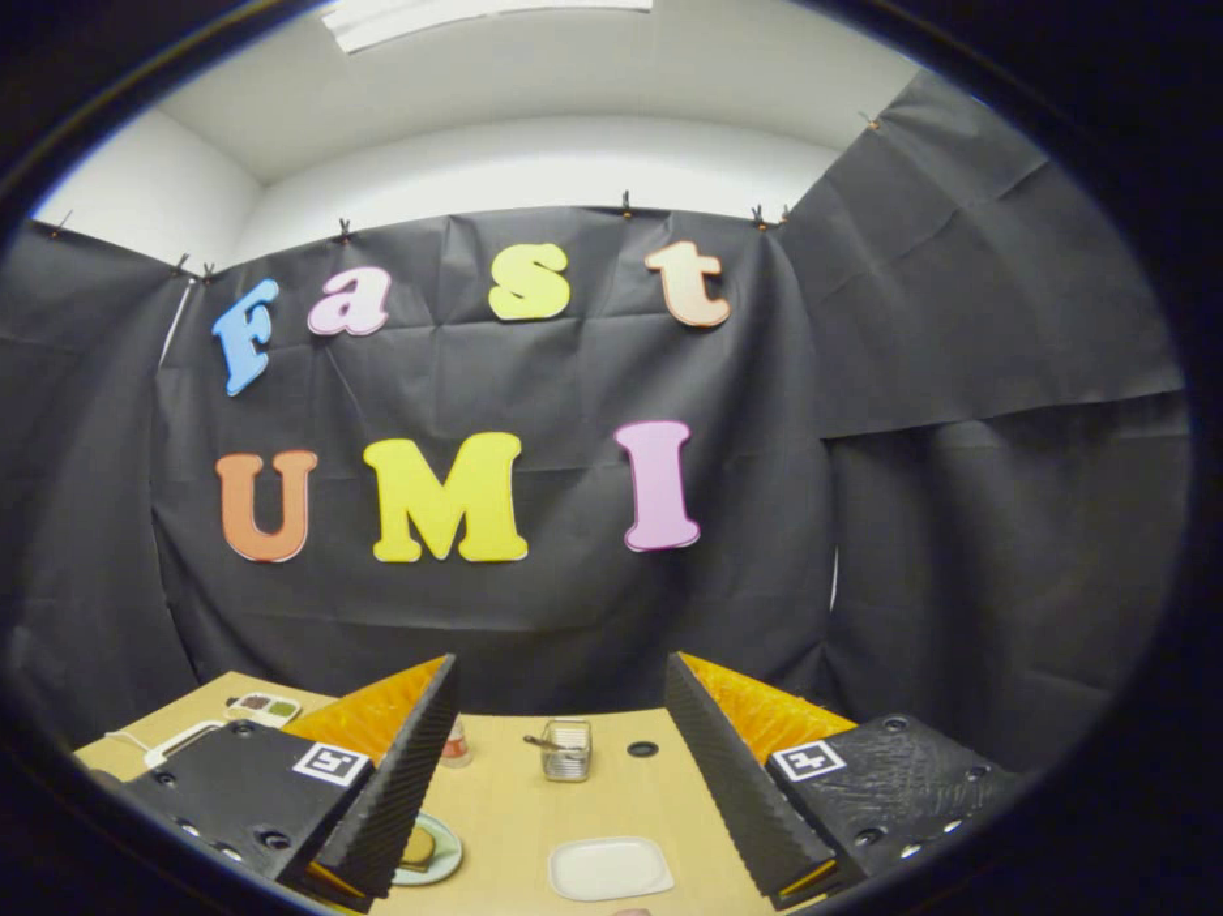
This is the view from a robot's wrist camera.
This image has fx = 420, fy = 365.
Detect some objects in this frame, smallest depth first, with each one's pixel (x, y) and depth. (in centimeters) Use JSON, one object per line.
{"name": "wire basket", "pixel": [571, 762], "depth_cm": 51.0}
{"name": "colourful foam letter", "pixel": [238, 474], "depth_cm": 84.0}
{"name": "colourful foam letter", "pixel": [248, 321], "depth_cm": 87.8}
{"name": "colourful foam letter", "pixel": [653, 448], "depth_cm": 88.5}
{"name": "colourful foam letter", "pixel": [478, 488], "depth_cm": 89.3}
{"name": "colourful foam letter", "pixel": [354, 304], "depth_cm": 89.9}
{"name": "colourful foam letter", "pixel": [683, 272], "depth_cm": 91.2}
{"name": "black curtain", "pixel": [556, 329], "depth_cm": 91.5}
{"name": "colourful foam letter", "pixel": [530, 283], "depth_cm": 91.7}

